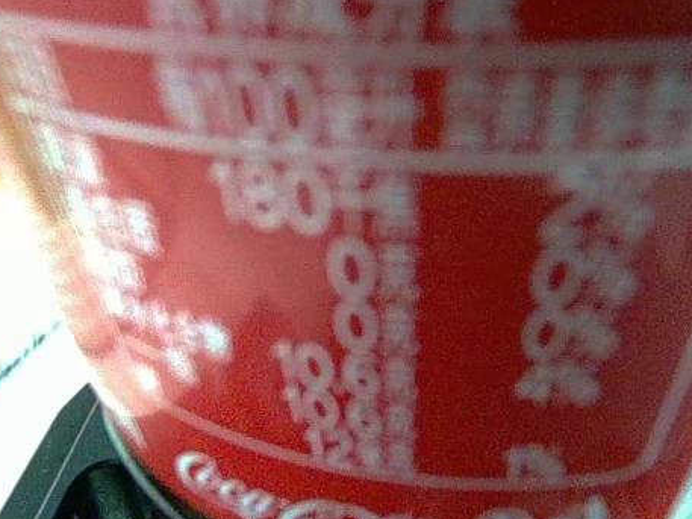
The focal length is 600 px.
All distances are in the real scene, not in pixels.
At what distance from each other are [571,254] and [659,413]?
18 millimetres

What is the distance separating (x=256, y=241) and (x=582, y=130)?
2.4cm

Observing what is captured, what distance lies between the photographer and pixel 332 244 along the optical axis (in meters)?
0.044

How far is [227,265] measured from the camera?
47mm

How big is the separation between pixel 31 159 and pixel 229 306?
0.020m

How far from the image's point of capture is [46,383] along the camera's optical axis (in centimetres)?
17.1

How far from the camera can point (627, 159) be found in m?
0.038

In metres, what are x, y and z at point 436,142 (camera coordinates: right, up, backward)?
(0.006, 0.008, -0.039)

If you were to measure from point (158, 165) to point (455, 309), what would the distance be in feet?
0.080

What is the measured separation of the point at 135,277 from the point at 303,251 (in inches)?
0.64

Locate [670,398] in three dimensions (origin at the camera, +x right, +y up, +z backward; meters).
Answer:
(0.026, -0.011, -0.048)

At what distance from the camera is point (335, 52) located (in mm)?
37

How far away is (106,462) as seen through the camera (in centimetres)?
6.4

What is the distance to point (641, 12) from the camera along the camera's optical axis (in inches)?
1.35

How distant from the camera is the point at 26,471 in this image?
63 millimetres

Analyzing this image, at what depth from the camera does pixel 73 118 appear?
4.5cm

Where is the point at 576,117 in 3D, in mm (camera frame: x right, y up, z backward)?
(15, 9, -37)

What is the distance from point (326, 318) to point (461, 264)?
0.012 metres
